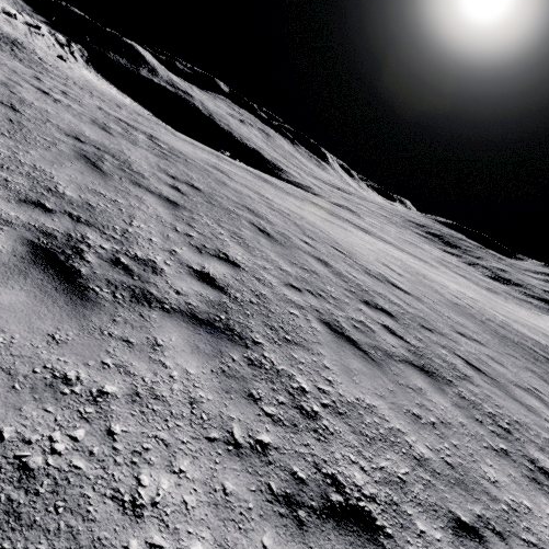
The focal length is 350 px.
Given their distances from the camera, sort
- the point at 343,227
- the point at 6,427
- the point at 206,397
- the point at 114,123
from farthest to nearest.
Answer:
the point at 343,227, the point at 114,123, the point at 206,397, the point at 6,427

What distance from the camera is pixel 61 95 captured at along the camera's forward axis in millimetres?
11500

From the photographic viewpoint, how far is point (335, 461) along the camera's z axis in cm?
320

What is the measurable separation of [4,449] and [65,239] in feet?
8.78

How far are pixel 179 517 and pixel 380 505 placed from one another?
5.84 ft

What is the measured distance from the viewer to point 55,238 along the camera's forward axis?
3977 mm

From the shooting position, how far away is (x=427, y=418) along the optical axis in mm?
4761

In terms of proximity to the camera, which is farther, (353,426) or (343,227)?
(343,227)

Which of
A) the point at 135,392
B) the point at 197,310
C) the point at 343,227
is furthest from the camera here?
the point at 343,227

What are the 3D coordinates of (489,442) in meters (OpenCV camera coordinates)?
(3.04, 2.36, 5.06)

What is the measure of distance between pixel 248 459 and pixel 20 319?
6.89 feet

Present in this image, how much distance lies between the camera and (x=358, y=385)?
4.59 m

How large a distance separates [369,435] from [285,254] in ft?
16.2

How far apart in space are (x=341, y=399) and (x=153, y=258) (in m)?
3.02

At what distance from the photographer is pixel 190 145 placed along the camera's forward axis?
46648 millimetres

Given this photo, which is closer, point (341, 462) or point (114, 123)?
point (341, 462)

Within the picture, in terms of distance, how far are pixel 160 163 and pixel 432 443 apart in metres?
8.98

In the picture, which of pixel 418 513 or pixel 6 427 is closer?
pixel 6 427

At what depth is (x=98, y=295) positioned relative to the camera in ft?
11.5

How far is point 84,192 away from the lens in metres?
5.49

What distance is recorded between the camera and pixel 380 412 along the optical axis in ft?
14.1

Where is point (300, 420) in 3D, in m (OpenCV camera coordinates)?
(0.25, 1.41, 3.44)

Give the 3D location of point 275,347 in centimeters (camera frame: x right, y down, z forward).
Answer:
(1, 90, 436)
